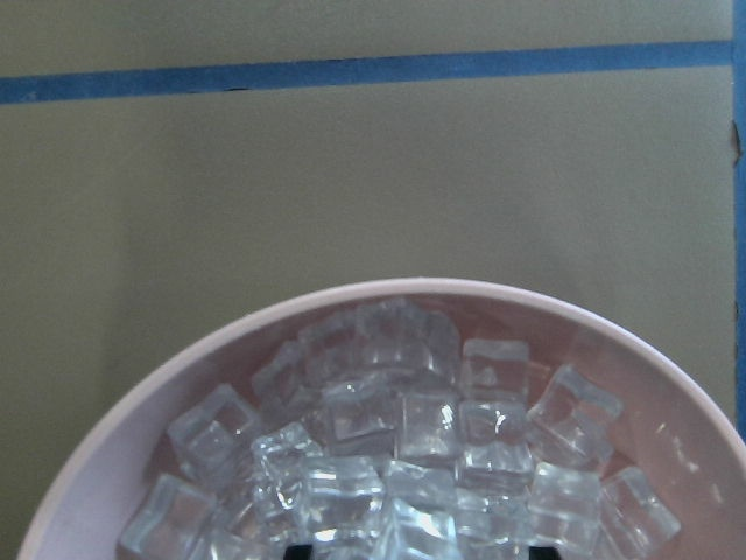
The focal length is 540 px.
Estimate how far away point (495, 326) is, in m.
0.177
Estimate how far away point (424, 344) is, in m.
0.167
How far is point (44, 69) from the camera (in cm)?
20.8
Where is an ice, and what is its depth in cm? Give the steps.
Location: (164, 531)
Edges: (141, 508), (197, 537)
Size in the image = √((197 − 141)² + (537 − 508)²) = 63 px
Real size ≈ 2.0 cm
Distance from the camera = focal length × real size ÷ size in the image = 540 × 2.0 ÷ 63 = 17.1 cm
